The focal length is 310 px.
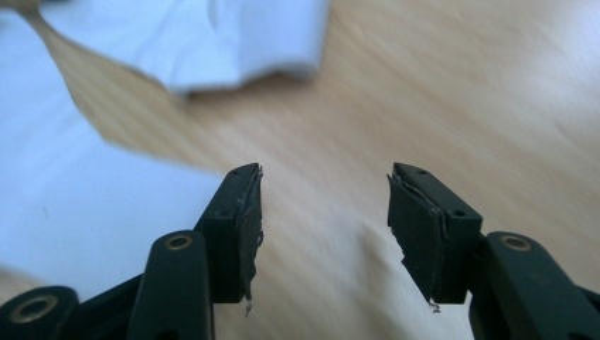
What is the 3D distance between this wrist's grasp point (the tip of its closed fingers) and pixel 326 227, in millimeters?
33

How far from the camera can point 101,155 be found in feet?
0.539

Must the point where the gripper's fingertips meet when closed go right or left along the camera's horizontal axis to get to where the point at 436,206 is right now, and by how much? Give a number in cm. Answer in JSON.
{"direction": "right", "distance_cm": 2.4}

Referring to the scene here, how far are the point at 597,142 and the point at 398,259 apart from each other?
0.378 ft

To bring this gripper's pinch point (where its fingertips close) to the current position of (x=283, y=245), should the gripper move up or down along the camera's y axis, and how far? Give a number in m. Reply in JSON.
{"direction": "down", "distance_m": 0.027}

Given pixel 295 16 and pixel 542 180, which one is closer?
pixel 542 180

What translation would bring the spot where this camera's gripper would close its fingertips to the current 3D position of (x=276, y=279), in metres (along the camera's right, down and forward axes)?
(-0.019, 0.040, 0.018)

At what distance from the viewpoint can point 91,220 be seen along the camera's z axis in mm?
149

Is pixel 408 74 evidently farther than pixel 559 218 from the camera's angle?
Yes

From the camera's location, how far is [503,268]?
58mm

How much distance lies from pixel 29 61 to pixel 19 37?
30mm

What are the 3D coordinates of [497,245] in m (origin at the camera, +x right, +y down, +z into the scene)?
(0.041, 0.016, 0.063)

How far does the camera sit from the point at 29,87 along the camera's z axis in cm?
19.3

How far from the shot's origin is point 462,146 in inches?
5.97

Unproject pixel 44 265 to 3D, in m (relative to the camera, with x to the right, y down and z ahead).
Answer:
(-0.117, 0.044, 0.140)

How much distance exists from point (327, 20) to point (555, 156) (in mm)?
146

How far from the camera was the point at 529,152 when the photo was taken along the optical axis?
0.484 ft

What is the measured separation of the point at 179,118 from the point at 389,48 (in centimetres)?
13.0

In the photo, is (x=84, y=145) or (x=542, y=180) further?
(x=84, y=145)

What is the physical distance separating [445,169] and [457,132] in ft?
0.075

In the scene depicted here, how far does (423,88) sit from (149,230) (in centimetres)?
15.9

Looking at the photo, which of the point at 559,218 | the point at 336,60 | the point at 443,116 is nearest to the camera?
the point at 559,218

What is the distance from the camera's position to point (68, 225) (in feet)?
0.487

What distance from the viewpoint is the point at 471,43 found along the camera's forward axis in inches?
7.12

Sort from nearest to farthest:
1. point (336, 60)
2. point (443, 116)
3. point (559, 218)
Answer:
point (559, 218) < point (443, 116) < point (336, 60)

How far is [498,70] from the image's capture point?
17.1 centimetres

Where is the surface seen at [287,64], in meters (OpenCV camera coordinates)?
(-0.006, -0.059, 0.172)
